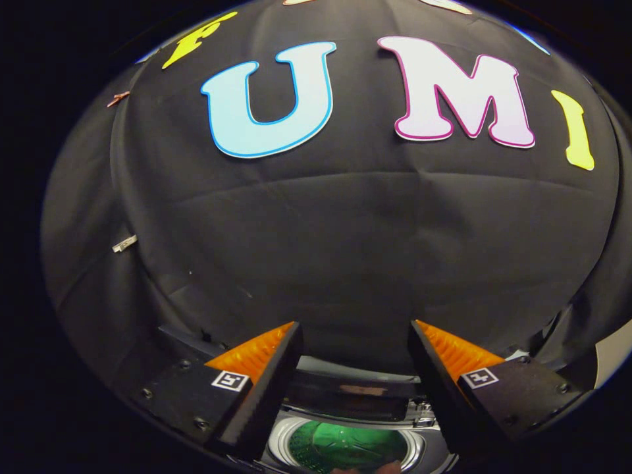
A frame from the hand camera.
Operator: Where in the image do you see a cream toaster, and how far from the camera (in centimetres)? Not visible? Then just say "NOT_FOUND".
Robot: NOT_FOUND
Operator: What's the camera's distance to the black cloth wall seen at x=351, y=263 in centimetres? Not visible? Then just say "NOT_FOUND".
Robot: ~47 centimeters
